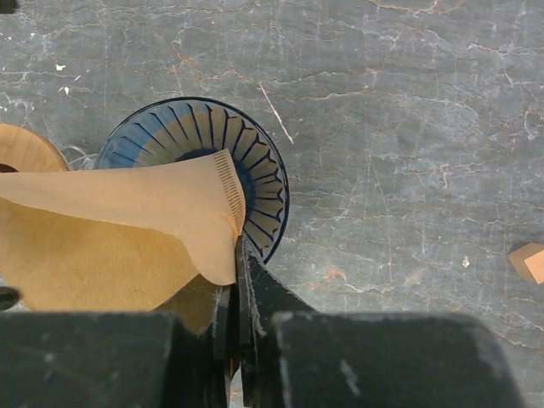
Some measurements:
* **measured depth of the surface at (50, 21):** 0.362 m
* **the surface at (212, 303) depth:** 0.082 m
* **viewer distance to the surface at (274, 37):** 0.360 m
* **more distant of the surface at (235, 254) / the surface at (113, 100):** The surface at (113, 100)
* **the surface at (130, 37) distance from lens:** 0.362 m
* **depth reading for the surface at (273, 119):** 0.363 m
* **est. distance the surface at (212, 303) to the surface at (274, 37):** 0.334 m
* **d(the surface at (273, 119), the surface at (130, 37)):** 0.169 m
